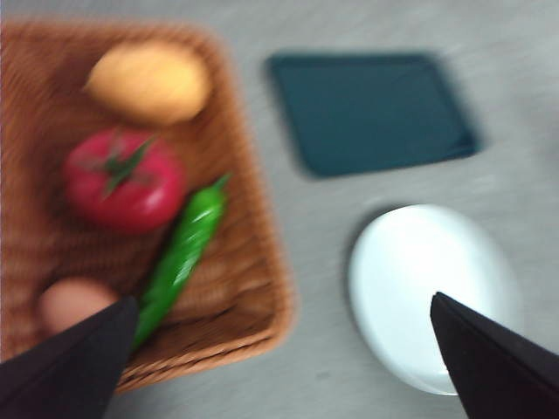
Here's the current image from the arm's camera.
1. What distance is the spot at pixel (28, 242) from the camera at, in m?
0.28
2. What distance is the spot at pixel (497, 45) from the camera at, in m?
0.63
3. What distance is the spot at pixel (206, 304) from the camera at, in m?
0.34
4. What distance is the spot at pixel (48, 276) from the camera at, in m?
0.30
5. What distance is the spot at pixel (417, 335) from the camera at, in m?
0.39
6. What distance is the spot at pixel (146, 76) from the camera at, in m?
0.32
7. From the viewpoint of this shot, is the spot at pixel (29, 44) under 0.6 metres away? Answer yes or no.
yes
8. Measure the straight-line distance from the spot at pixel (206, 304) to the spot at pixel (28, 242). Give it in m.
0.14
